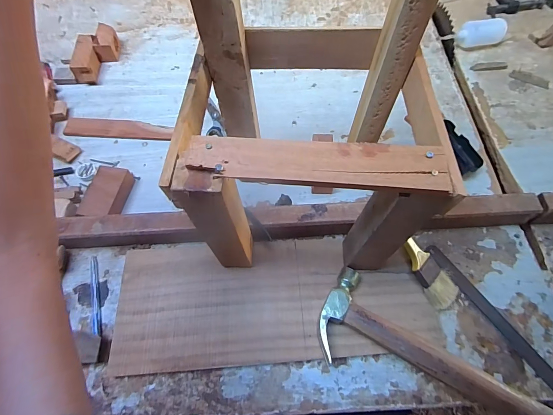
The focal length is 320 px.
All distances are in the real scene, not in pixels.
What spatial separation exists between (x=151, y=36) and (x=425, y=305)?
740 millimetres

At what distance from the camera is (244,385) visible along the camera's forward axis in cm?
41.0

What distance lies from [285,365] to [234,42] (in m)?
0.396

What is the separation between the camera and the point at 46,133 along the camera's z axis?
0.209 meters

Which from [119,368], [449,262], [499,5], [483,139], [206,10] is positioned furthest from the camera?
[499,5]

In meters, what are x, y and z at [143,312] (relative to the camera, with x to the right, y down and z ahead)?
(-0.181, 0.143, 0.433)

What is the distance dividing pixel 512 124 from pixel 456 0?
37.9 centimetres

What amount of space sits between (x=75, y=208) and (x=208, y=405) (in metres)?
0.350

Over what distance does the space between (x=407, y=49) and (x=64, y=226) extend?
0.498m

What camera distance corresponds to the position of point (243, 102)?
1.324 feet

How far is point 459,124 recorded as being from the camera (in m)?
0.584

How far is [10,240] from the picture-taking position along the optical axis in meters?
0.190

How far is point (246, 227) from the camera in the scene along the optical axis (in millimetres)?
398

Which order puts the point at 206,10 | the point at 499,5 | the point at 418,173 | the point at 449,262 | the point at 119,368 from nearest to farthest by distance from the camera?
the point at 418,173, the point at 206,10, the point at 119,368, the point at 449,262, the point at 499,5

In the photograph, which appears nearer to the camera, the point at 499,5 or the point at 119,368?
the point at 119,368

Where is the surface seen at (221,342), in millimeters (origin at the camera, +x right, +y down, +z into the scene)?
(-72, 176, 414)

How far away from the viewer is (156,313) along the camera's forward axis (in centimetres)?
43.4

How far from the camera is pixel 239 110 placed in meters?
0.414

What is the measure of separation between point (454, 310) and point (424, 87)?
1.018ft

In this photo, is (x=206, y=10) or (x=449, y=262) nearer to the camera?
(x=206, y=10)

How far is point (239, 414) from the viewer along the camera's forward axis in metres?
0.396

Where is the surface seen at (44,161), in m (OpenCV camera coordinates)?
(-0.153, -0.030, 0.210)

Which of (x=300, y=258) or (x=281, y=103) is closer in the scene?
(x=300, y=258)
